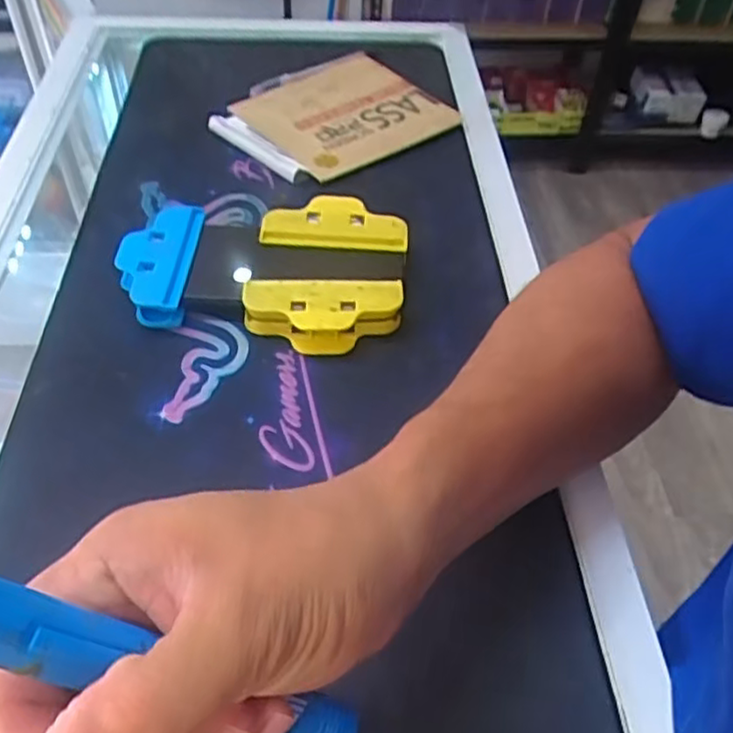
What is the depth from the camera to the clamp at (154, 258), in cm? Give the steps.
Opposite edges: (172, 202), (143, 326)
True span across the line of sight ≈ 8.5 cm
Apparent span = √((172 − 143)² + (326 − 202)²) = 127 px
Focal length ≈ 700 px
Distance = focal length × true span / apparent span = 700 × 8.5 / 127 = 46.9 cm
